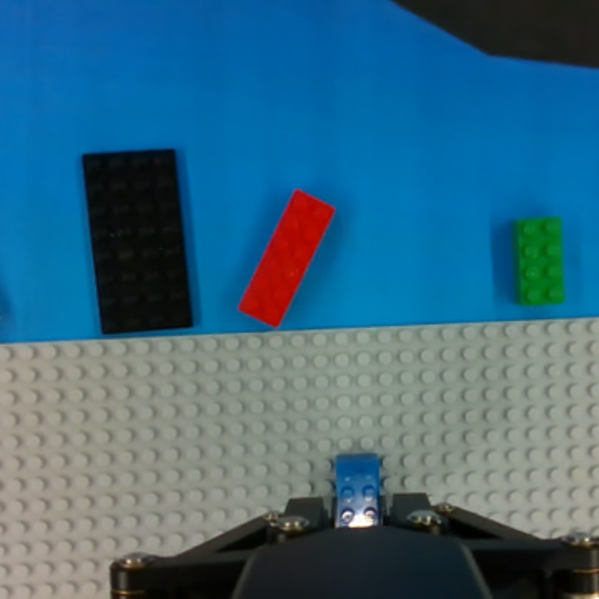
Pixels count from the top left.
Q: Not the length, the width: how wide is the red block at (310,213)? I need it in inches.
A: Roughly 0.6 inches.
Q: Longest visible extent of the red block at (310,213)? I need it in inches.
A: I'd say 1.8 inches.
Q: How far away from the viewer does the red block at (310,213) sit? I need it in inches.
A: Somewhere near 10.5 inches.
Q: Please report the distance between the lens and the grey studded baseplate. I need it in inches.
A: The depth is 10.8 inches.
